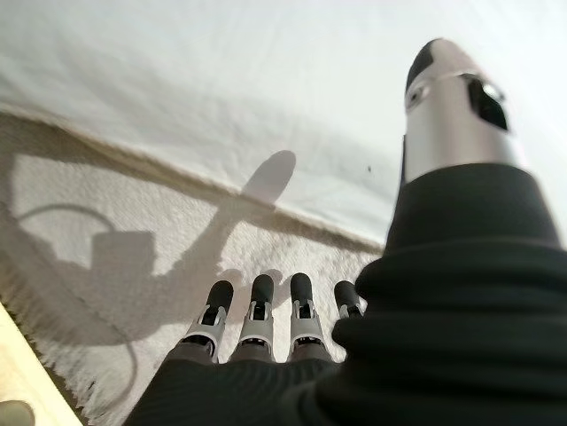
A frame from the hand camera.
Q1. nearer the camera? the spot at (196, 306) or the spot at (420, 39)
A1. the spot at (420, 39)

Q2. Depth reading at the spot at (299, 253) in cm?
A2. around 16.3 centimeters

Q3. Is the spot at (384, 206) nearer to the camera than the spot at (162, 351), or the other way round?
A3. the spot at (384, 206)

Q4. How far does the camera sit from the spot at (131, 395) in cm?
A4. around 18.1 centimeters

